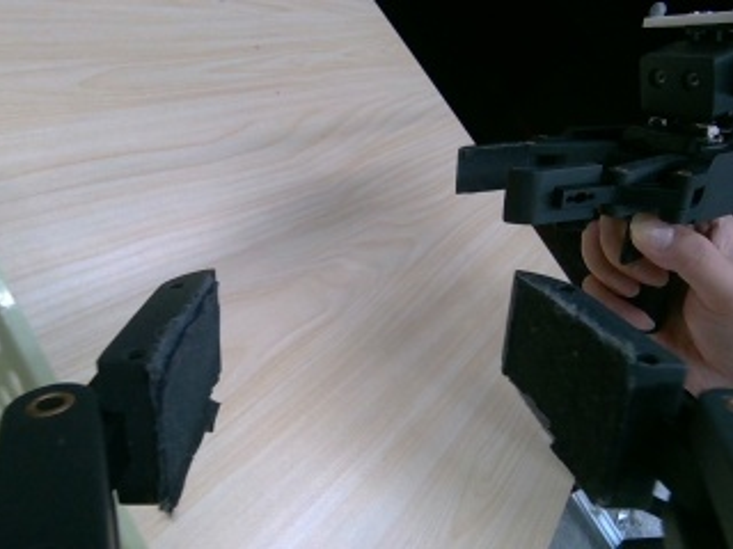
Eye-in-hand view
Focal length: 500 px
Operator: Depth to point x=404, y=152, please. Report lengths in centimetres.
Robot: about 47.5 centimetres
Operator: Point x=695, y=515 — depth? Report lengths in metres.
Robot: about 0.064 metres
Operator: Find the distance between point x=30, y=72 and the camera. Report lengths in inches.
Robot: about 10.3 inches
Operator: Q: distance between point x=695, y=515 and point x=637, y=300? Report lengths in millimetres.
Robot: about 251 millimetres
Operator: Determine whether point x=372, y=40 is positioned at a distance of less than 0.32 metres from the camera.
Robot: no
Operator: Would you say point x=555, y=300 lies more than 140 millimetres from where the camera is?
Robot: no
